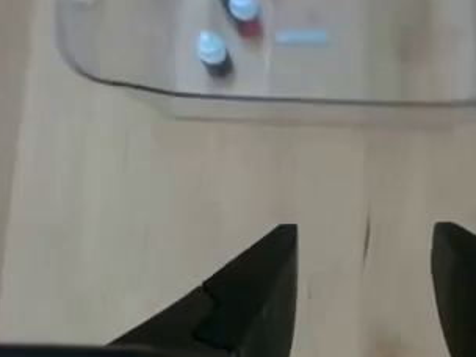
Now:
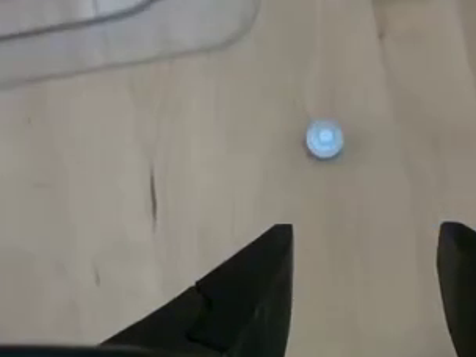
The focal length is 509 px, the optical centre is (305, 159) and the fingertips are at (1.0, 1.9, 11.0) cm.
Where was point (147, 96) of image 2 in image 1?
[375, 157]
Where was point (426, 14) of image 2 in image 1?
out of view
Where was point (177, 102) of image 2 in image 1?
[399, 167]
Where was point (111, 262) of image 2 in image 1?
[324, 283]
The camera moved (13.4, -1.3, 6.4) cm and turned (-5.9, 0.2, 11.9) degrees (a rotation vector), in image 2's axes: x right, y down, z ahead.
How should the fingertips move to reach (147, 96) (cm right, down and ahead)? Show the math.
In image 1: (375, 157)
Lens distortion: small
With the camera's turn undone = (375, 157) rotated by (5.9, -0.2, -11.9) degrees = (366, 90)
Disparity in x = 366 - 147 = 219 px
Pixels from centre = 366 - 305 = 61 px
Depth = (focal length * move right - pixels from centre * move ahead) / disparity = (509 * 13.4 - 61 * 6.4) / 219 = (6820.6 - 390.4) / 219 = 6430.2 / 219 = 29.4 cm
Right of the camera = (x - centre x) * depth / focal length = (147 - 305) * 29.4 / 509 = -9.1 cm
Down from the camera = (y - centre y) * depth / focal length = (96 - 159) * 29.4 / 509 = -3.6 cm
Offset = (right, down, depth) - fingertips = (-9.1, -3.6, 29.4) - (1.0, 1.9, 11.0) = (-10.1, -5.5, 18.4) cm
Between the fingers? no
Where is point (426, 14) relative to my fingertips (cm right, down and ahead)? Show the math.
In image 1: out of view, so can't triangulate
Depth by eye: about 30.2 cm
Right of the camera = (x - centre x) * depth / focal length = (426 - 305) * 30.2 / 509 = 7.2 cm
Down from the camera = (y - centre y) * depth / focal length = (14 - 159) * 30.2 / 509 = -8.6 cm
Offset = (right, down, depth) - fingertips = (7.2, -8.6, 30.2) - (1.0, 1.9, 11.0) = (6.2, -10.5, 19.2) cm
Between the fingers? no
